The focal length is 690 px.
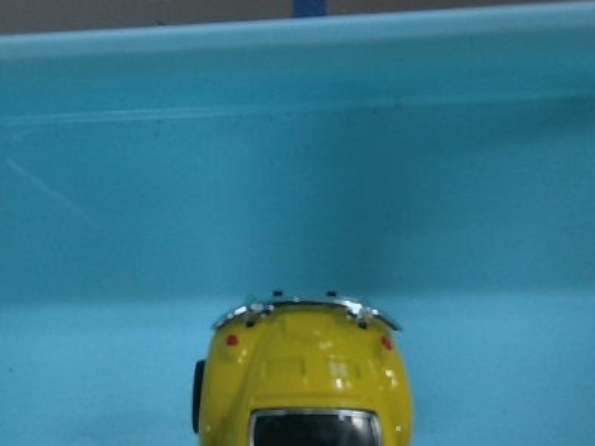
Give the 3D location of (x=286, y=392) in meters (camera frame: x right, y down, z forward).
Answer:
(-0.002, 0.034, 0.136)

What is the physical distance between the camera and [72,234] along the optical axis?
0.220 metres

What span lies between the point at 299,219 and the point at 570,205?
0.083 metres

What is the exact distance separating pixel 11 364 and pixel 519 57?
0.183 meters

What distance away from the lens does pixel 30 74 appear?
0.427 feet

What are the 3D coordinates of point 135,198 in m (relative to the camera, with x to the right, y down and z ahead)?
(-0.052, -0.008, 0.218)

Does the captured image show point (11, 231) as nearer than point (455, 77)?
No

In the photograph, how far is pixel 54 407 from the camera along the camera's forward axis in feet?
0.748

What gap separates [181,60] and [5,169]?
0.383ft

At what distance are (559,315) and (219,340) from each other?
5.00 inches

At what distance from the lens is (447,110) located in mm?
215

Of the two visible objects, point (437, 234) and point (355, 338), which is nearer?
point (355, 338)

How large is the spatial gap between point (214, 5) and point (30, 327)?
12.0 centimetres

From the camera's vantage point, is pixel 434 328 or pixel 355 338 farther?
pixel 434 328

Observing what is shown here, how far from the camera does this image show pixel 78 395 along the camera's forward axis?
0.227 metres

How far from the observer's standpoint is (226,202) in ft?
0.716

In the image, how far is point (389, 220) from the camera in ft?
0.719

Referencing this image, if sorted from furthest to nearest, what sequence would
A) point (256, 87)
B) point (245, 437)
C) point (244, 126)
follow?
point (244, 126)
point (256, 87)
point (245, 437)

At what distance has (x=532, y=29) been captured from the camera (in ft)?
0.388

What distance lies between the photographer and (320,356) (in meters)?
0.142

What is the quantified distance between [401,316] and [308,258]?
35 mm

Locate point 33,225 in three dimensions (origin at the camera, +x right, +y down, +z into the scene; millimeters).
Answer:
(-86, 1, 220)

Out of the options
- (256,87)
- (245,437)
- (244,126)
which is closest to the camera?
(245,437)
